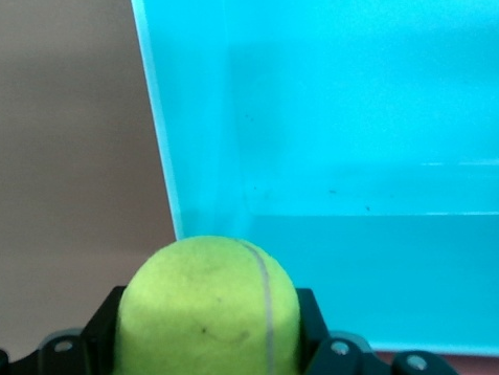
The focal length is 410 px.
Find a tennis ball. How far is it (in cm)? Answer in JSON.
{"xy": [208, 325], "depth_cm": 11.2}
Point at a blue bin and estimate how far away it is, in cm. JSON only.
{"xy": [359, 68], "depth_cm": 23.0}
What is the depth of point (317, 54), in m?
0.230
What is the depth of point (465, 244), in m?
0.230
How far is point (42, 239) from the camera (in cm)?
31.4
